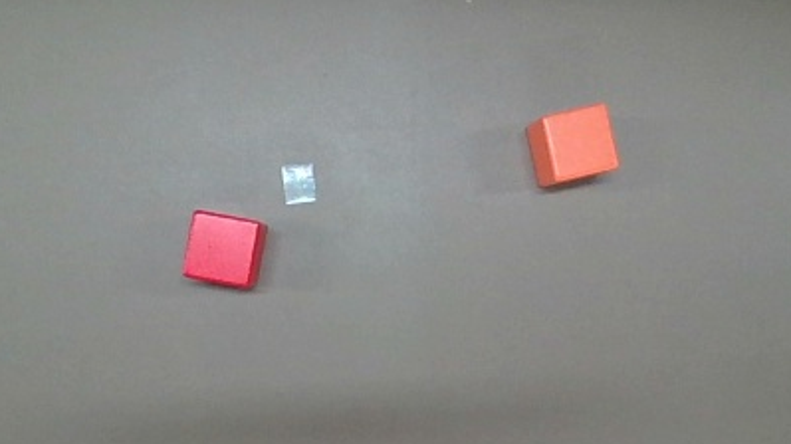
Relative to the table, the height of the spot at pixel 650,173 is 0.0 cm.
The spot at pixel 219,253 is 4.8 cm above the table.
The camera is 60.7 cm above the table.
